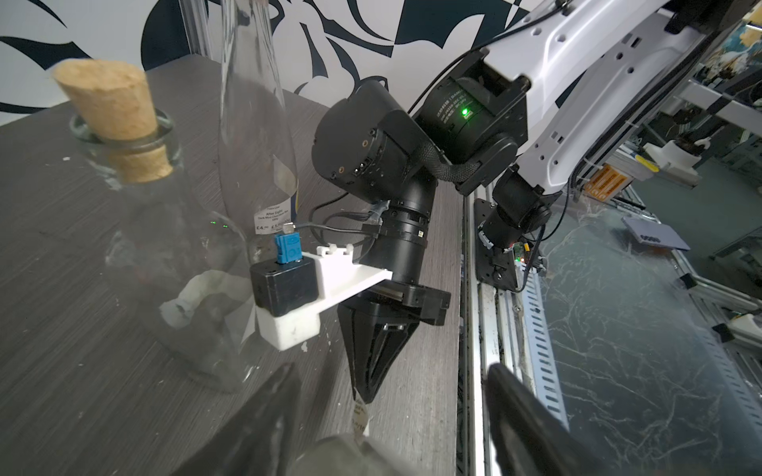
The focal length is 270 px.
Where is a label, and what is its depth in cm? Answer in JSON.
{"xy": [271, 219], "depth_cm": 27.7}
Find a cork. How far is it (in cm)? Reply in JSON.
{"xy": [107, 90], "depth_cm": 8.4}
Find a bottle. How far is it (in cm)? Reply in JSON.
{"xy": [258, 162], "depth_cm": 23.7}
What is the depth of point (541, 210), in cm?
40.6
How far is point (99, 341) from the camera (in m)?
0.26
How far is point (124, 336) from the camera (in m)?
0.27
